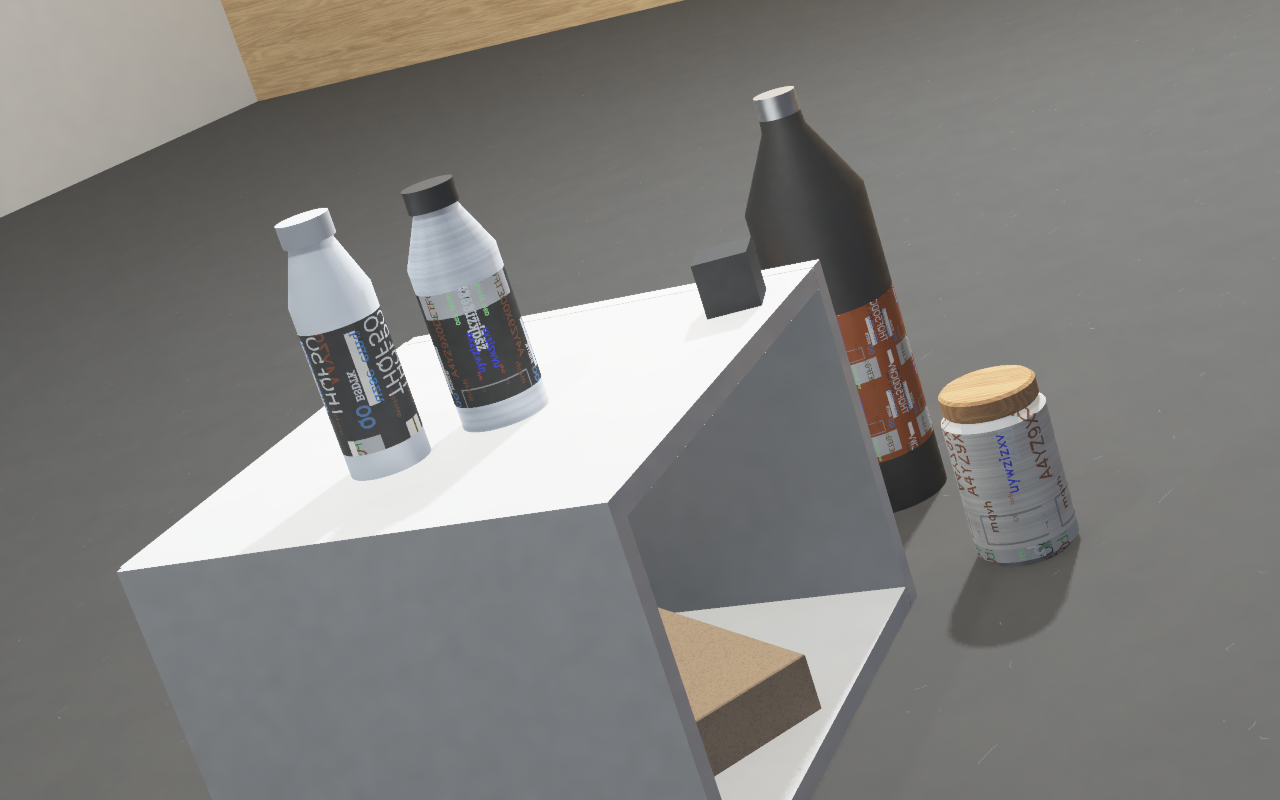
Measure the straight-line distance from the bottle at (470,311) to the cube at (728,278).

17.2 cm

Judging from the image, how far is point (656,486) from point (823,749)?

26.2 cm

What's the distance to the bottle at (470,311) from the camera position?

110.0 cm

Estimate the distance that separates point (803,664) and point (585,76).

303.7 cm

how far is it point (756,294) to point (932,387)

53.2 cm

